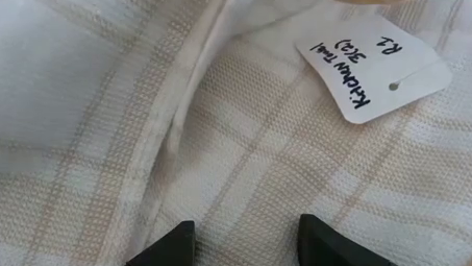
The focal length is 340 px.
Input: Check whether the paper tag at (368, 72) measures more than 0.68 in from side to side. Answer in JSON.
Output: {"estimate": true}
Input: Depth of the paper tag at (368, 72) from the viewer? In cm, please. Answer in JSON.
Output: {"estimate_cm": 11.7}
